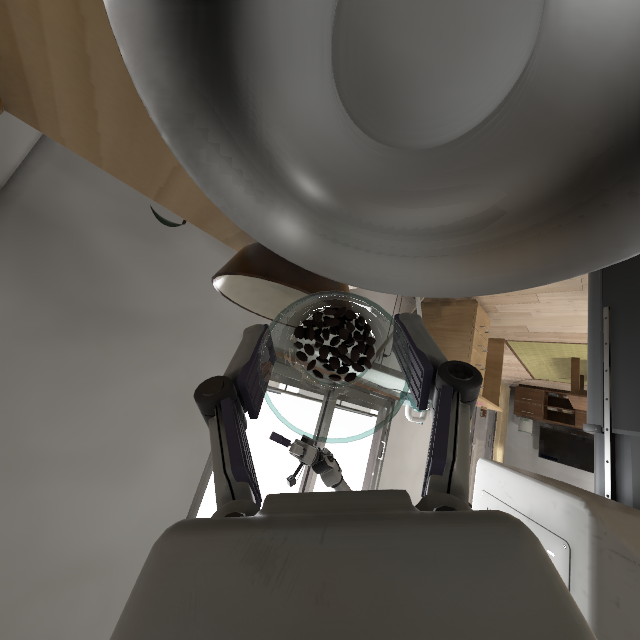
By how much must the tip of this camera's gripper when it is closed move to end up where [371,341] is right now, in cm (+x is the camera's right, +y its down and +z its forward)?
(2.6, -0.1, 2.4)

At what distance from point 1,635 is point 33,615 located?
0.203 ft

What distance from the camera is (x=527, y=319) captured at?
2.08m

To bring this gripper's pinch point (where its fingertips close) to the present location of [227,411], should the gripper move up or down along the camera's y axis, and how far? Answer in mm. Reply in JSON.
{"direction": "down", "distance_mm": 18}

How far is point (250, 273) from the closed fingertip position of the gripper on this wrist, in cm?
12.6

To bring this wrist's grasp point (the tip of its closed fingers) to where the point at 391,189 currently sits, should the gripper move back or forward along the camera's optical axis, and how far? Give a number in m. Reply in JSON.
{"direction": "forward", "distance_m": 0.039}

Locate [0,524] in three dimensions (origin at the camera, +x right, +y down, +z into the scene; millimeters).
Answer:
(-914, 585, 730)

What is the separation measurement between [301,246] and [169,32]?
11.1 centimetres

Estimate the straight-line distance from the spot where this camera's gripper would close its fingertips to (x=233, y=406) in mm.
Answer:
59

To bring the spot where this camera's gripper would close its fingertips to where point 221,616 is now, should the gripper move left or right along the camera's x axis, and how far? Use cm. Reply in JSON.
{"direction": "left", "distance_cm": 2.1}

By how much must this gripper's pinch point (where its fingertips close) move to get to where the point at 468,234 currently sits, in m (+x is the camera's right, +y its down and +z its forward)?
(0.087, -0.068, 0.025)

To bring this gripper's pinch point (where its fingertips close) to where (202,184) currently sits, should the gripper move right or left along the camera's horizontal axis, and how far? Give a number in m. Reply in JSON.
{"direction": "left", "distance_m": 0.066}

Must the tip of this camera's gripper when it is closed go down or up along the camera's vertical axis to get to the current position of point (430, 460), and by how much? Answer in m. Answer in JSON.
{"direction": "down", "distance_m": 0.024}

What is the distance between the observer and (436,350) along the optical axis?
4.20 inches

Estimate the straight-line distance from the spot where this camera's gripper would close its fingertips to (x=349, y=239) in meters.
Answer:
0.09

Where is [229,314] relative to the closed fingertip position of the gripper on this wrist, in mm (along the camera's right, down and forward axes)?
(-425, -40, 1045)

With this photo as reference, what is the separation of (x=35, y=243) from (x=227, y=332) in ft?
2.17

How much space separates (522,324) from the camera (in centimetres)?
219.1

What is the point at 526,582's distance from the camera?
3.8 cm

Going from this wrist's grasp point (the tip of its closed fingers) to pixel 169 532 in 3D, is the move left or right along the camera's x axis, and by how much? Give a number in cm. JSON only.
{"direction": "left", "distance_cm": 3.5}
